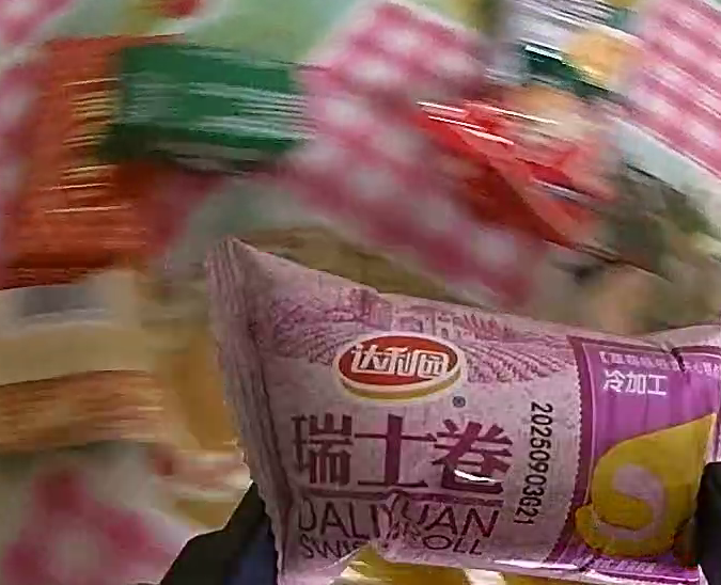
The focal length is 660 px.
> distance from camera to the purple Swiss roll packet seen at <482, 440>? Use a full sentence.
The purple Swiss roll packet seen at <482, 440> appears at a camera distance of 94 mm.
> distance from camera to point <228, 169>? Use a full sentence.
Point <228, 169> appears at a camera distance of 233 mm.
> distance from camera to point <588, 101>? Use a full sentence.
Point <588, 101> appears at a camera distance of 282 mm.
